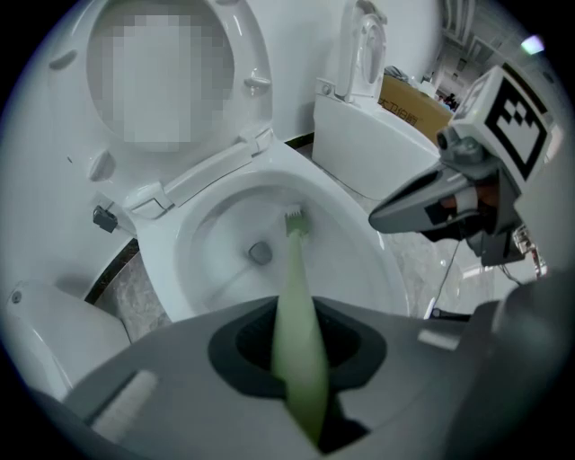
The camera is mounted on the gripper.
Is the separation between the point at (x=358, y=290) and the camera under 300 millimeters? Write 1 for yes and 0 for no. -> 1
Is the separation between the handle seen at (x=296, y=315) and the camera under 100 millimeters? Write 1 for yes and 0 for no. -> 1
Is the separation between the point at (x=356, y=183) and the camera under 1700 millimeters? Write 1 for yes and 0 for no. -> 1
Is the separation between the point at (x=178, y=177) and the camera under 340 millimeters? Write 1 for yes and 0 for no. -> 1
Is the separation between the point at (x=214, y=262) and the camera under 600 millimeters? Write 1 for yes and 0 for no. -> 1
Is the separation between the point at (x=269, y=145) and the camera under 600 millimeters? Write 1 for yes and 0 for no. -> 1
